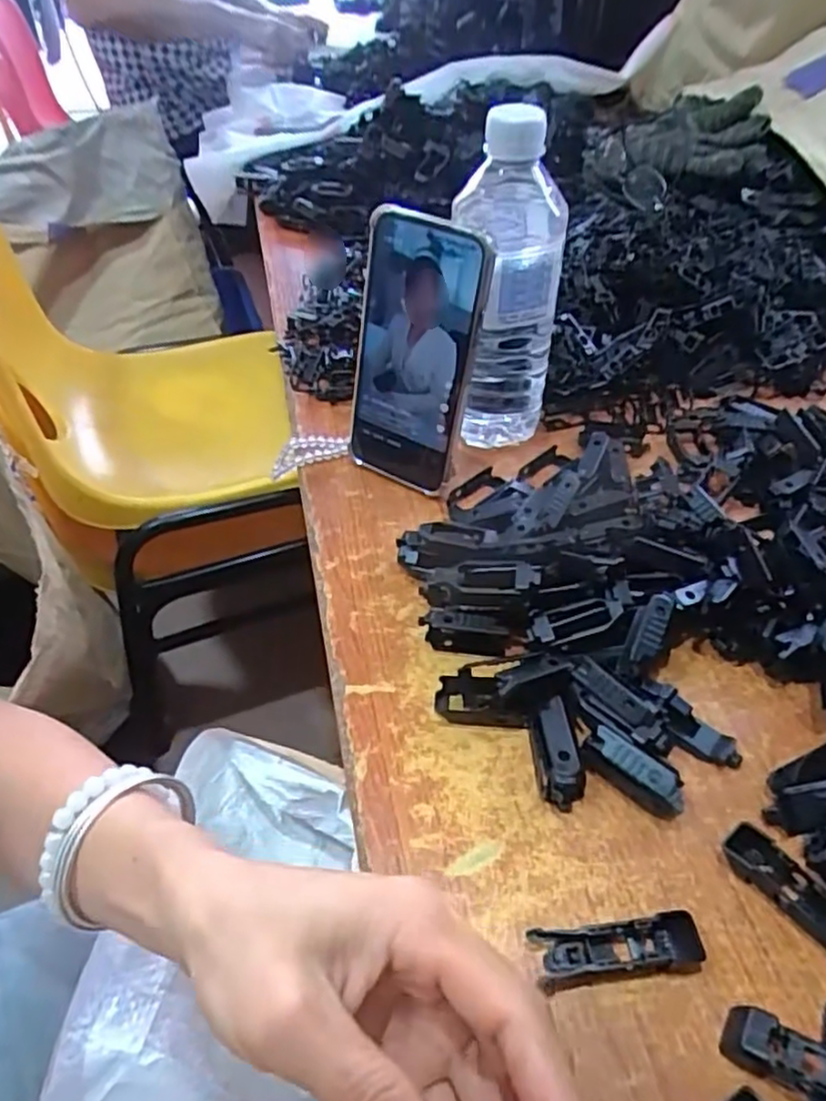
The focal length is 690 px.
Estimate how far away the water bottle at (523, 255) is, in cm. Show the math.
Edges: (509, 104), (509, 446)
Actual size ~ 21.7 cm
Apparent size = 446 - 104 = 342 px
Depth = focal length * actual size / apparent size = 690 * 21.7 / 342 = 43.8 cm
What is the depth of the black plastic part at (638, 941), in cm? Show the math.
Edges: (531, 944), (699, 933)
Actual size ~ 6.9 cm
Apparent size = sqrt((699 - 531)**2 + (944 - 933)**2) = 168 px
Depth = focal length * actual size / apparent size = 690 * 6.9 / 168 = 28.3 cm
